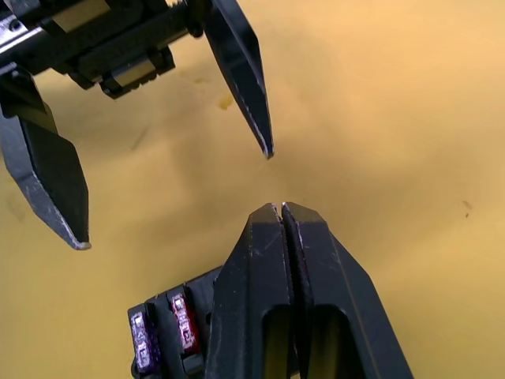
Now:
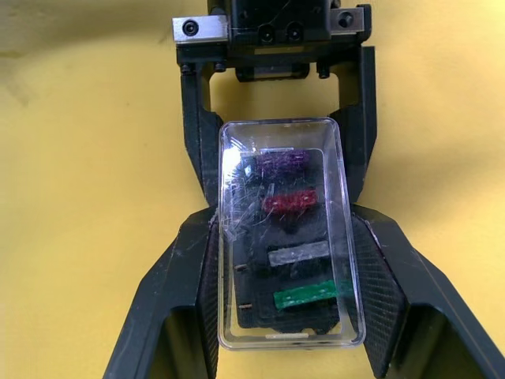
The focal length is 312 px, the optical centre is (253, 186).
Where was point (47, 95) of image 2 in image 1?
hidden
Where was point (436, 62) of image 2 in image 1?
[381, 115]
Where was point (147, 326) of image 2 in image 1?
on the gripper
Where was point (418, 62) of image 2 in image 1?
[363, 119]
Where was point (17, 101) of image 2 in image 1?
[17, 221]
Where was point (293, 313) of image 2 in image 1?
out of view
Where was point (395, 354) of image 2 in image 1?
on the gripper
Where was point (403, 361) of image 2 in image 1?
on the gripper
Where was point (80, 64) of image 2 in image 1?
hidden
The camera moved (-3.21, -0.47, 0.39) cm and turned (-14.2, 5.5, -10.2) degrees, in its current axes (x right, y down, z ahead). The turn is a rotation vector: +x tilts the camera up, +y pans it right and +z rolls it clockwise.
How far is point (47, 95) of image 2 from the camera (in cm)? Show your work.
In image 1: hidden, so can't triangulate
Estimated depth ≈ 16.4 cm
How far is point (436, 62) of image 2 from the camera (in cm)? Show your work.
In image 1: (381, 115)
Lens distortion: small
Corrected for the turn = (381, 115) rotated by (14.2, -5.5, 10.2) degrees = (374, 55)
Parallax in x = 374 - 436 = -62 px
Pixels from centre = 374 - 253 = 121 px
Depth = (focal length × move right - pixels from centre × move ahead) / parallax = (312 × (-3.21) - 121 × 0.39) / (-62) = (-1001.52 - 47.19) / (-62) = -1048.71 / (-62) = 16.9 cm
